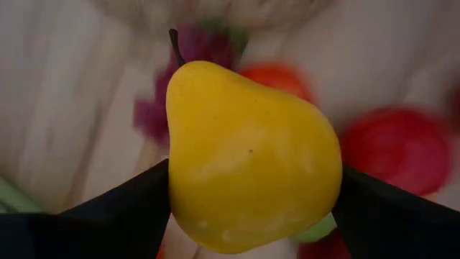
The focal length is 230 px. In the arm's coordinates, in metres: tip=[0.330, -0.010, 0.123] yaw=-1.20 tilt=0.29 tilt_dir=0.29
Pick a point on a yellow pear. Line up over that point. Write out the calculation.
Yellow pear: at (249, 155)
Where the gripper would land: (253, 172)
Error right in the image ≈ -0.005 m
Error up in the image ≈ 0.014 m
Image right, in the arm's axes = (cos(yaw), sin(yaw)) = (cos(-1.20), sin(-1.20)) = (0.362, -0.932)
Image up, in the arm's axes = (-sin(yaw), cos(yaw)) = (0.932, 0.362)
Move = error right × image right + error up × image up = -0.005 × (0.362, -0.932) + 0.014 × (0.932, 0.362) = (0.011, 0.010) m
New position = tip + move = (0.330, -0.010) + (0.011, 0.010) = (0.341, 0.000) m
Length of the move = √(0.011² + 0.010²) = 0.015 m
Already lined up (within 0.02 m)? 0.015 < 0.02, so yes
